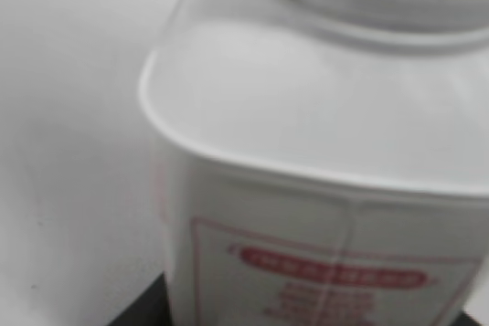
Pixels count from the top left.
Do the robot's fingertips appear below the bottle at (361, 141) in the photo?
Yes.
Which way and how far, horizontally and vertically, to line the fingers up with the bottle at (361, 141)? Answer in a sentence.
For a straight-on approach to the bottle at (361, 141), shift the end effector 2.9 cm right and 2.2 cm up.
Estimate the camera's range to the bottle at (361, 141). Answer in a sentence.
Judging by eye, the bottle at (361, 141) is 17.7 cm from the camera.
